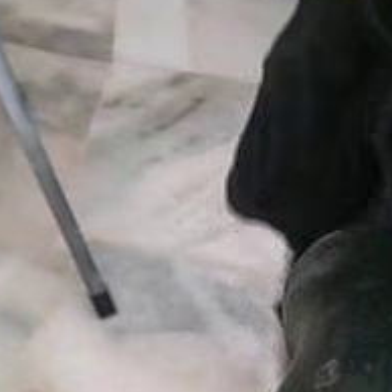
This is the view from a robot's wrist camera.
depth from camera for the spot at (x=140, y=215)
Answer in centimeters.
109.6 centimeters, roughly.
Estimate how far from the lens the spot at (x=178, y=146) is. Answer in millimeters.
1164 millimeters from the camera.
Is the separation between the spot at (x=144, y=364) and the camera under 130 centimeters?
yes
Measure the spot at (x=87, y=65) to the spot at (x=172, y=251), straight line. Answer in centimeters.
The distance is about 37.3 centimeters.
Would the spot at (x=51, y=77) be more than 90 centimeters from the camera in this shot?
yes
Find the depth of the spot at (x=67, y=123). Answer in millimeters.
Close to 1217 millimeters.
